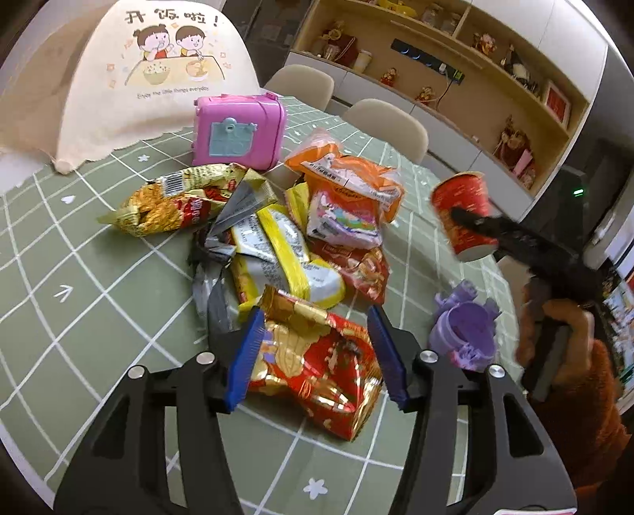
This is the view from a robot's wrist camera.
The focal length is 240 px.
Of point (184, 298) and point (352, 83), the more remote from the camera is point (352, 83).
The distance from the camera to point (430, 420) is 5 cm.
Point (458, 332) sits 19 cm from the camera.
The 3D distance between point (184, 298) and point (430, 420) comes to 14 cm.
